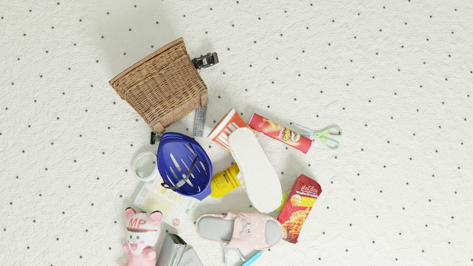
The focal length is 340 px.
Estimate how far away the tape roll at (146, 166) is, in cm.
107.1
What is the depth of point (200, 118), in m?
1.104
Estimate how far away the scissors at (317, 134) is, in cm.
112.3
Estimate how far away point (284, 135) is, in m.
1.071
